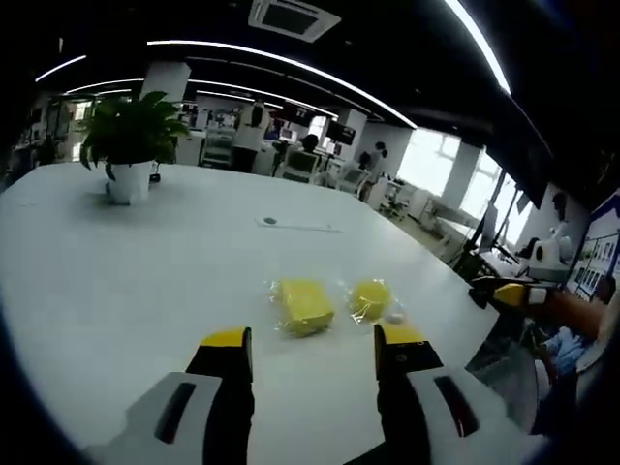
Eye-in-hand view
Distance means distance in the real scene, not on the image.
The direct distance between the spot at pixel (425, 145) and the spot at pixel (395, 215) works out to 2.3 metres.
The range from the camera to the spot at pixel (395, 215) is 4.8 metres.
Checking the spot at pixel (150, 227) against the spot at pixel (453, 197), the one with less depth is the spot at pixel (150, 227).
Seen from the camera, the spot at pixel (363, 145) lies at a depth of 6.6 metres.
Of the spot at pixel (425, 145) and the spot at pixel (269, 172), the shallower in depth is the spot at pixel (269, 172).
As the crow flies, the spot at pixel (150, 227) to the spot at pixel (249, 190) is 0.5 metres.
From where the picture was taken, the spot at pixel (249, 190) is about 0.8 metres away.
